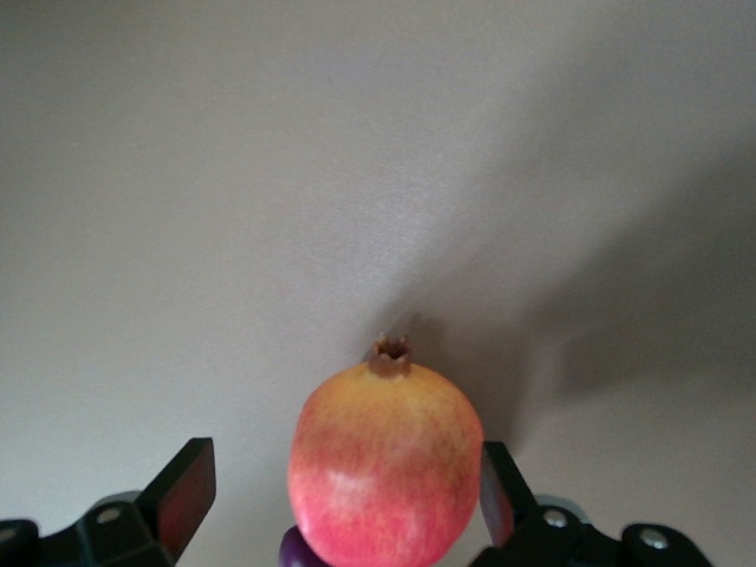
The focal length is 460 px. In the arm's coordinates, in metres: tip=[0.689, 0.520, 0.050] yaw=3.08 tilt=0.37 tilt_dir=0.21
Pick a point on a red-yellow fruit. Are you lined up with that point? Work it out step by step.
Red-yellow fruit: pixel (386, 467)
Spot straight below the gripper: (350, 451)
Gap right in the picture ≈ 0.018 m
Gap up in the picture ≈ 0.005 m, after correcting for the viewing angle (in raw pixels, the point is below the landing spot)
Picture right, in the arm's axes = (cos(yaw), sin(yaw)) = (cos(3.08), sin(3.08)) = (-0.998, 0.062)
Picture up, in the arm's axes = (-sin(yaw), cos(yaw)) = (-0.062, -0.998)
Move = gap right × picture right + gap up × picture up = 0.018 × (-0.998, 0.062) + 0.005 × (-0.062, -0.998) = (-0.018, -0.004) m
New position = tip + move = (0.689, 0.520) + (-0.018, -0.004) = (0.671, 0.516) m
Distance to move = √((-0.018)² + (-0.004)²) = 0.018 m
Lined up (within 0.02 m)? 0.018 < 0.02, so yes
